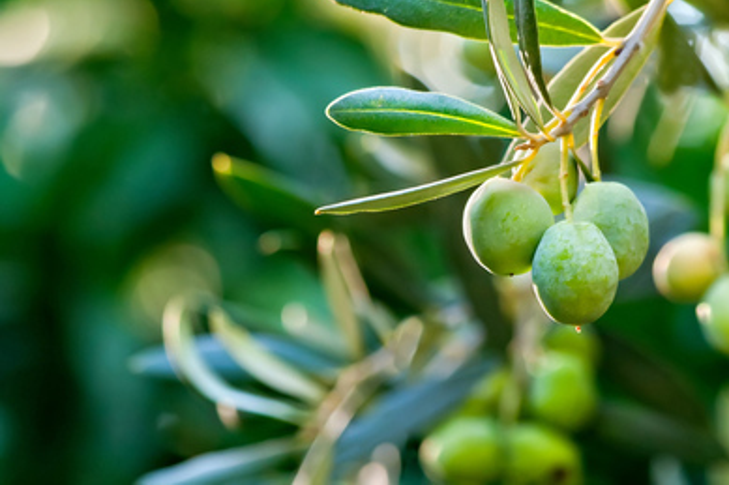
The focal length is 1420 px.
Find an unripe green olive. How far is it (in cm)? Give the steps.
Location: (574, 272)
Edge pixels: (570, 221), (578, 324)
Size in pixels = √((578 - 570)² + (324 - 221)²) = 103 px
Actual size ≈ 1.9 cm
Depth = focal length × actual size / size in pixels = 1420 × 1.9 / 103 = 26.2 cm
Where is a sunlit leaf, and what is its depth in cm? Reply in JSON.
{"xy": [446, 4], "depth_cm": 29.2}
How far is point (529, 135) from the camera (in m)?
0.275
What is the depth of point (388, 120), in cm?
27.5
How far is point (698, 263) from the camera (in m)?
0.381
